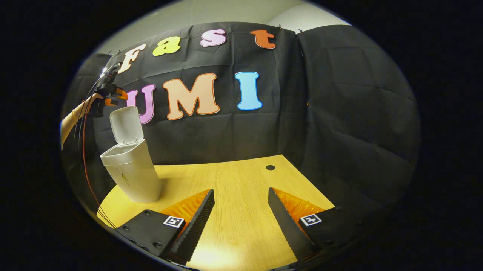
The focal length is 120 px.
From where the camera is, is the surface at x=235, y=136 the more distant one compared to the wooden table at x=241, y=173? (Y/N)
Y

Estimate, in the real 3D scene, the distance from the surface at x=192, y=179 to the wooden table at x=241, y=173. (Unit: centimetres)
27.3 cm

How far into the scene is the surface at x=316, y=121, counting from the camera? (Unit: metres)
0.721 m

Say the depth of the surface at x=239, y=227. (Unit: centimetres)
32.3 cm

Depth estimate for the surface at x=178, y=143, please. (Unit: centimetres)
76.4 cm

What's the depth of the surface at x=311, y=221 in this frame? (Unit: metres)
0.061 m

